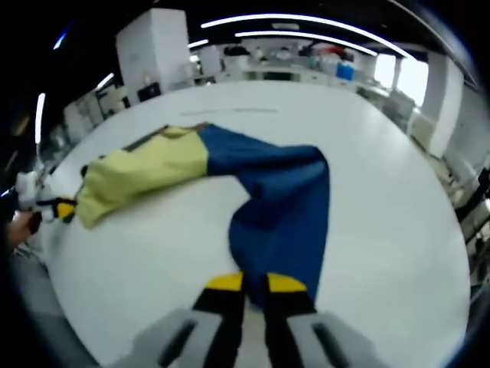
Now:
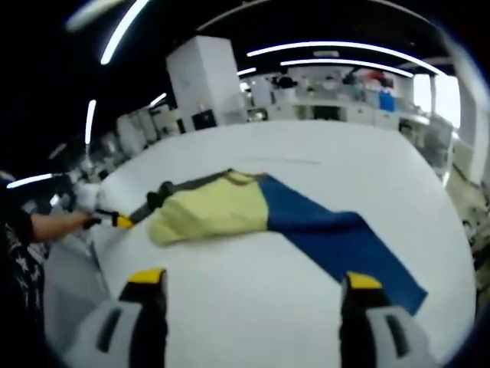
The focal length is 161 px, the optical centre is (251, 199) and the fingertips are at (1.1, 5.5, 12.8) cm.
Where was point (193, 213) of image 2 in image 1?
[118, 170]
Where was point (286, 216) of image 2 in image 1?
[229, 156]
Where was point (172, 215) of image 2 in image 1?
[95, 181]
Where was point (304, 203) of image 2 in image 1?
[250, 143]
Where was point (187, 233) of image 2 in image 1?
[113, 200]
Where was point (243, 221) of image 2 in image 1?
[179, 168]
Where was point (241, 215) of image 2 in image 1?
[176, 162]
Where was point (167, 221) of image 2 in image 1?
[91, 190]
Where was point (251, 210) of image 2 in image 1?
[188, 156]
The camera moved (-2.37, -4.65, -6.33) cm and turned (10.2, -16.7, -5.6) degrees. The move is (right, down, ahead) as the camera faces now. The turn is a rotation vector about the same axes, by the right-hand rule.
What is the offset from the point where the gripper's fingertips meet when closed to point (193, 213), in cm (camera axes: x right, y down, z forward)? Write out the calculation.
Same point in image 1: (118, 170)
Lens distortion: too large to triangulate
Estimated depth: about 26.9 cm
Right of the camera: about -10.2 cm
Down from the camera: about 2.5 cm
From the fingertips = (right, down, depth) - fingertips = (-10.2, 2.5, 26.9) - (1.1, 5.5, 12.8) = (-11.3, -3.0, 14.1) cm
Between the fingers? no
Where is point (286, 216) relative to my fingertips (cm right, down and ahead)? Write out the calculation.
Same point in image 1: (229, 156)
Lens distortion: small
Without the rotation = (229, 156) rotated by (-10.2, 16.7, 5.6) degrees = (279, 186)
Disparity in y = 186 - 216 = -30 px
Pixels from centre = 186 - 199 = -13 px
Depth = (focal length * move down - pixels from centre * move ahead) / disparity = (161 * (-4.65) - (-13) * (-6.33)) / (-30) = (-748.65 - 82.29) / (-30) = -830.94 / (-30) = 27.7 cm
Right of the camera: about 6.2 cm
Down from the camera: about 3.0 cm
From the fingertips = (right, down, depth) - fingertips = (6.2, 3.0, 27.7) - (1.1, 5.5, 12.8) = (5.1, -2.5, 14.9) cm
Between the fingers? no
